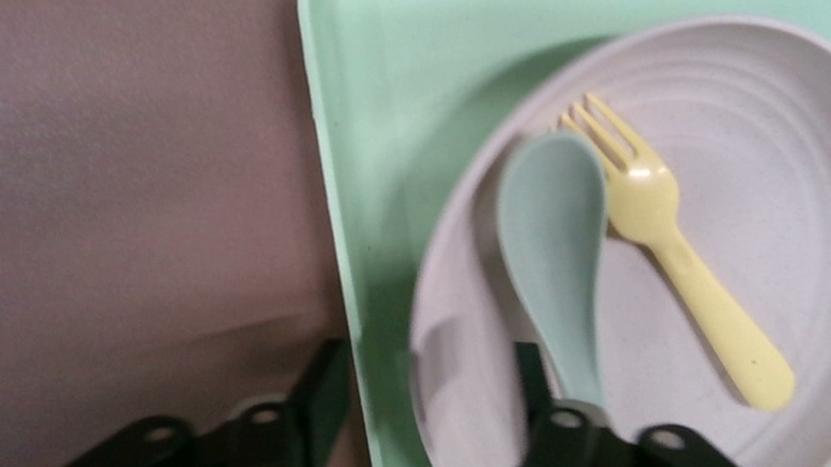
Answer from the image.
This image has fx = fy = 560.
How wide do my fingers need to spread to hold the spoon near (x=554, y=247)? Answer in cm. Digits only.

2.6

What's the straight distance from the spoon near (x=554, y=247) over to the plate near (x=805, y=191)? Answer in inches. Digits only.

4.6

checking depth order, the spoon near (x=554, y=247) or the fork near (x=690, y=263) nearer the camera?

spoon

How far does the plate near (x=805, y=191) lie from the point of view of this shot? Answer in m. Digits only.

0.211

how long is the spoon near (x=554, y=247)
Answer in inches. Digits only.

2.8

